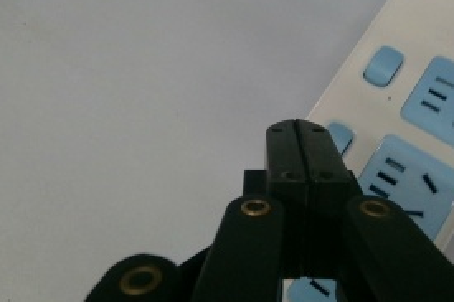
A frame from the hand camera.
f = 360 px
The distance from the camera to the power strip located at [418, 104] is 6 inches.
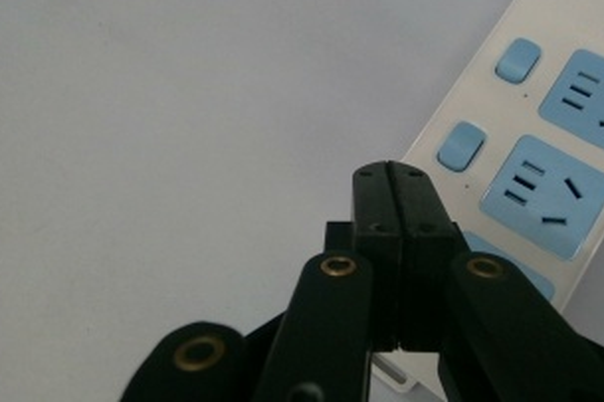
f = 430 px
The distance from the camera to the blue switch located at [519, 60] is 6 inches.
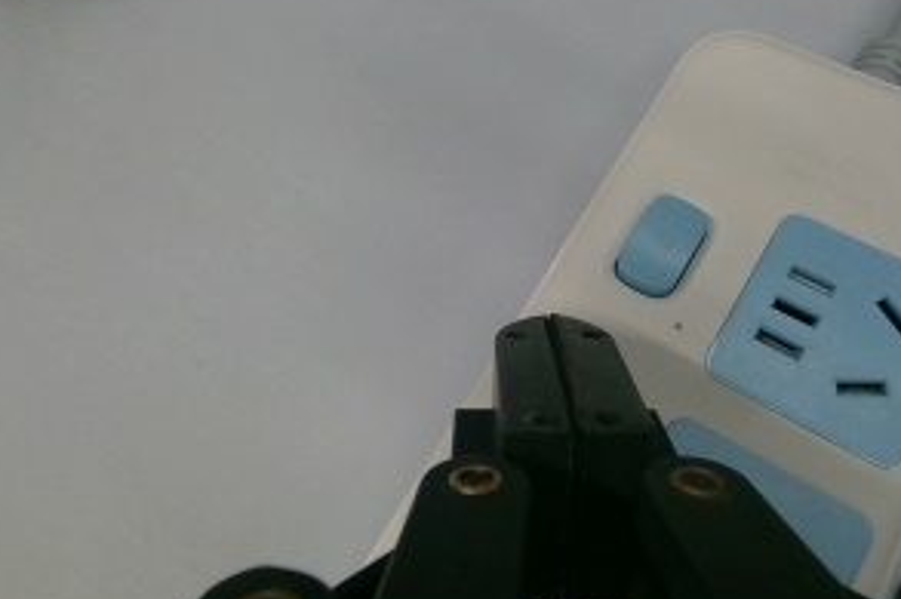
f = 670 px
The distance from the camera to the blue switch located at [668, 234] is 5 inches.
